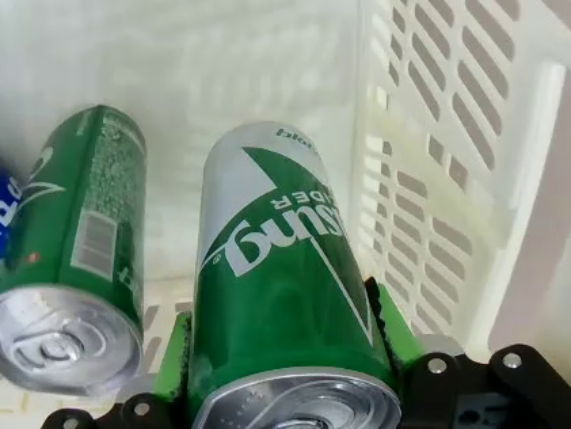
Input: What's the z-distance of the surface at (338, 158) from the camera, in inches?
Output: 10.5
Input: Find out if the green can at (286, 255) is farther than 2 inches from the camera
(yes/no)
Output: yes
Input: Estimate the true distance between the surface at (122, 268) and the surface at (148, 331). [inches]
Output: 5.2
